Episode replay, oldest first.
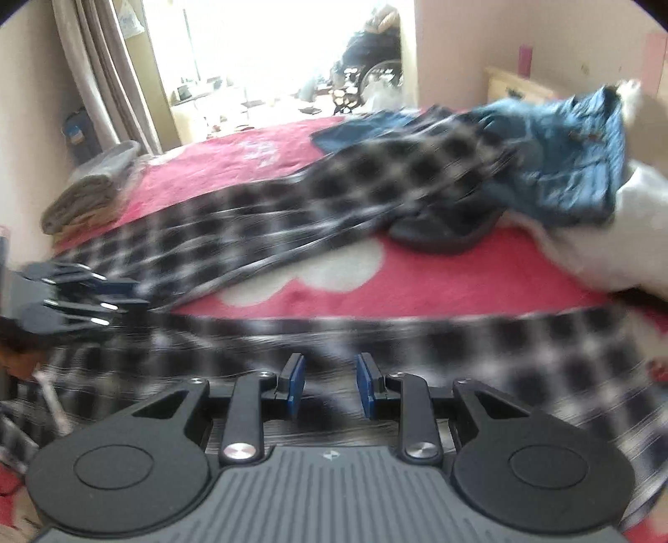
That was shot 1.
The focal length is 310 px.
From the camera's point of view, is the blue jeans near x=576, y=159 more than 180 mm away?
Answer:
Yep.
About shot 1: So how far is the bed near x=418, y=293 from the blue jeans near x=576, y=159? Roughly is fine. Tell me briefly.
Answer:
It's about 297 mm.
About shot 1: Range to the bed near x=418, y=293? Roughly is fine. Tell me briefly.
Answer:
It's about 302 mm away.
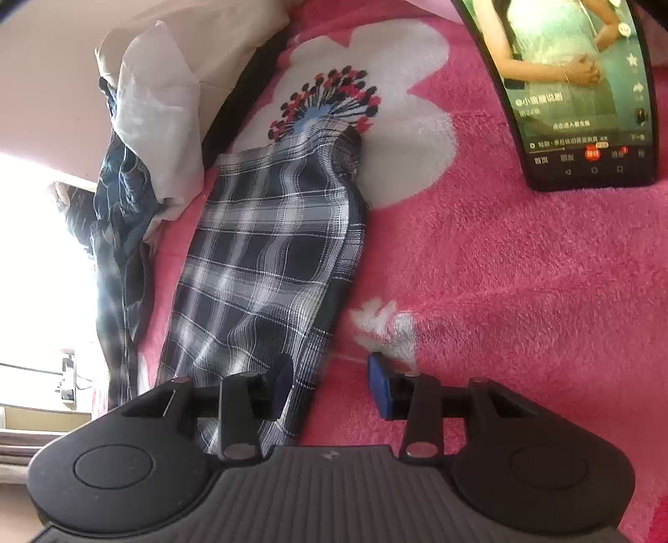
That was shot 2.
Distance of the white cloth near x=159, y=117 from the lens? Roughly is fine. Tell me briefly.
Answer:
About 238 mm from the camera.
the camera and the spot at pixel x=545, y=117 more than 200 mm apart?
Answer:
Nope.
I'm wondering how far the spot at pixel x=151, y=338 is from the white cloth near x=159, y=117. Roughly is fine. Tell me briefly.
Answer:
That's roughly 275 mm.
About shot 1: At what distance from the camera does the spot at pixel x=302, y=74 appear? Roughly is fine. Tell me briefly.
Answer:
About 1936 mm from the camera.
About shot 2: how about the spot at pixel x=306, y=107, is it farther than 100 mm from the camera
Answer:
Yep.
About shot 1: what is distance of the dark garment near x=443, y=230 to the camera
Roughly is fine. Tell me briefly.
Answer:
336 mm, roughly.
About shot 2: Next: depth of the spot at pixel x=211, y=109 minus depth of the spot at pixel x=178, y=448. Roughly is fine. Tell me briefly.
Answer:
Around 217 mm deeper.
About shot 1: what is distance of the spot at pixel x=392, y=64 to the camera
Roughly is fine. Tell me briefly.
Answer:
Roughly 1560 mm.
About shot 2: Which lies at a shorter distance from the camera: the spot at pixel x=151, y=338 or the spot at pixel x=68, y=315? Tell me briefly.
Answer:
The spot at pixel x=151, y=338 sits closer.
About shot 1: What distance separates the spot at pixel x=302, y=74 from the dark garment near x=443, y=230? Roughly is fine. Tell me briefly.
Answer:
Around 2226 mm.
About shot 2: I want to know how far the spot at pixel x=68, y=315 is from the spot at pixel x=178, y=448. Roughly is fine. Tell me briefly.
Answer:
That's roughly 2668 mm.
